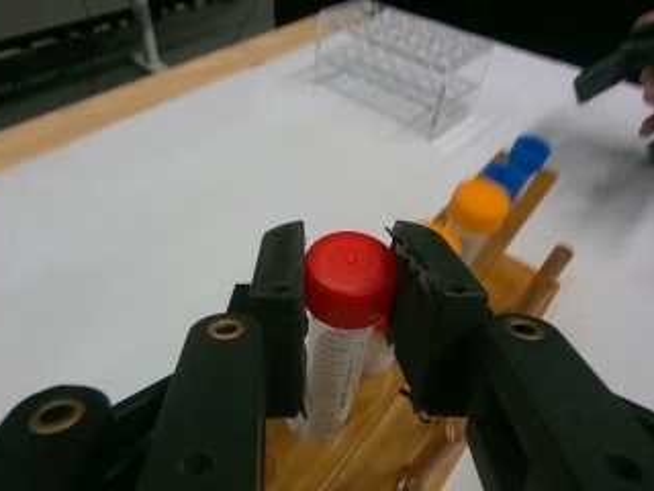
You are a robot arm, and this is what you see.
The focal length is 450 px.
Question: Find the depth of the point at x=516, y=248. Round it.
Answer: 33 cm

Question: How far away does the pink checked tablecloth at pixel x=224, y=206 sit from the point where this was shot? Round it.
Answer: I don't see the pink checked tablecloth anywhere in the frame.

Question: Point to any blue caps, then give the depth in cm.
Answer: x=530, y=154, 20 cm

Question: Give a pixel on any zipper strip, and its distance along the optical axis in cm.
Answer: I'd need a view that shows the zipper strip, and this one doesn't.

